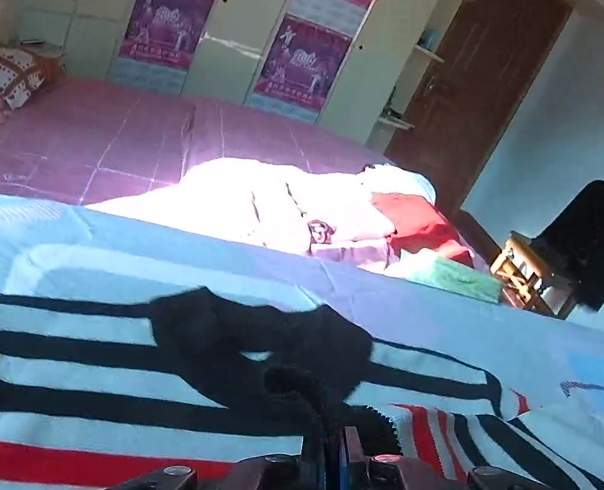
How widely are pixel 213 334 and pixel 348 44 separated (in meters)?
2.379

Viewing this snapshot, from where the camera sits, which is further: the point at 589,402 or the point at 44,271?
the point at 589,402

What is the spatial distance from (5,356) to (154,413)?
0.090 m

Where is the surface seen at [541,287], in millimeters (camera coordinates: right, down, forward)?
(1291, 193, 2266)

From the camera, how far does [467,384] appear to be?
1.101ft

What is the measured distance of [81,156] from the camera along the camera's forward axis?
1.120 metres

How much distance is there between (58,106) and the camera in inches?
54.02

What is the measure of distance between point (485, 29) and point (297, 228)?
260.1 centimetres

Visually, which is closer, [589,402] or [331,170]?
[589,402]

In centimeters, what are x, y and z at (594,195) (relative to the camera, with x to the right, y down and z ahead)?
(172.4, -36.6, 237.8)

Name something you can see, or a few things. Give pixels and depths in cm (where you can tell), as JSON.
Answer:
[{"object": "black sleeve cuff", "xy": [300, 388]}, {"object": "striped sweater", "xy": [53, 394], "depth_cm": 20.3}]

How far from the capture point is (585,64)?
105.60 inches

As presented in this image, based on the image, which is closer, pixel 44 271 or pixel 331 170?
pixel 44 271

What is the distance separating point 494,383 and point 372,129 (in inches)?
102.97

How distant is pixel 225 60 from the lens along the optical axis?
2278mm

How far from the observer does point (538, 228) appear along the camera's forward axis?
2.896 metres

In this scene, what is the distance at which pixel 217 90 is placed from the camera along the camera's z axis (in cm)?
235.7

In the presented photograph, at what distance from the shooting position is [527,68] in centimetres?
298.9
